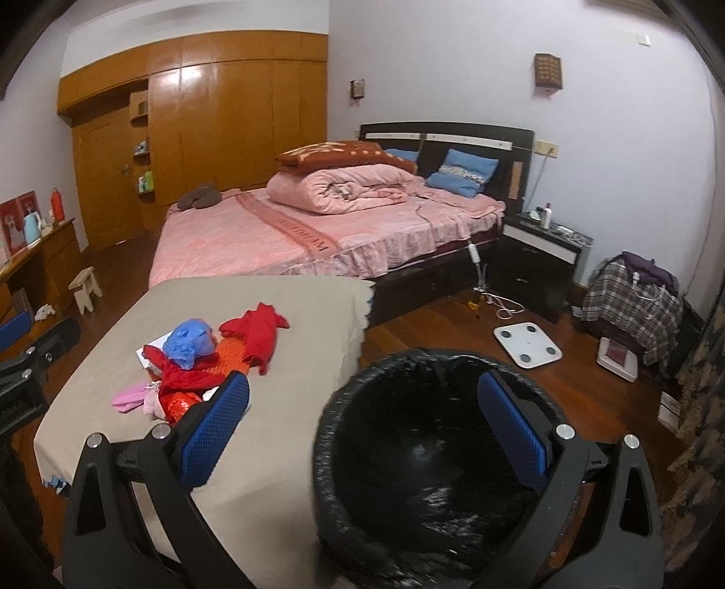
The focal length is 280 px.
**I want to know how far the white scale at pixel x=528, y=345 is from the camera. Use a full sentence.**
The white scale at pixel x=528, y=345 lies at roughly 1.14 metres from the camera.

**how far away is pixel x=396, y=227 from the camera in this shot
Use a full sentence.**
Looking through the camera, pixel x=396, y=227 is about 1.21 metres away.

**What's the camera's distance to the black-lined trash bin at pixel x=431, y=476? Use a full sentence.**
Looking through the camera, the black-lined trash bin at pixel x=431, y=476 is about 0.38 metres away.

**Estimate how far from the lens pixel x=217, y=194 is. Use a full sentence.**
The picture puts pixel x=217, y=194 at a depth of 1.77 metres.

**Estimate the camera's range to pixel x=490, y=97. Use a full sentence.**
Pixel x=490, y=97 lies at roughly 1.43 metres from the camera.

